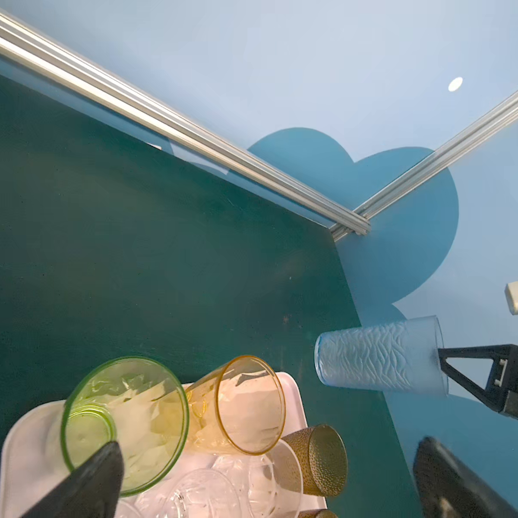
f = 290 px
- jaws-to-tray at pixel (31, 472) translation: left by 0.206 m / down by 0.165 m / forward by 0.089 m
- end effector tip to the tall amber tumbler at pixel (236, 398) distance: 0.204 m
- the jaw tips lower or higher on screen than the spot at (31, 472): higher
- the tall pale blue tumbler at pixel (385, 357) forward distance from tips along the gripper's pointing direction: 0.205 m
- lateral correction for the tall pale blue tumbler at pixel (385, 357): right
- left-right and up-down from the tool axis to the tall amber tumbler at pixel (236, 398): left by 0.033 m / down by 0.142 m
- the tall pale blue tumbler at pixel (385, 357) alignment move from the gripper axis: right by 0.138 m / down by 0.147 m
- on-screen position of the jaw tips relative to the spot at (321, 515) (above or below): above
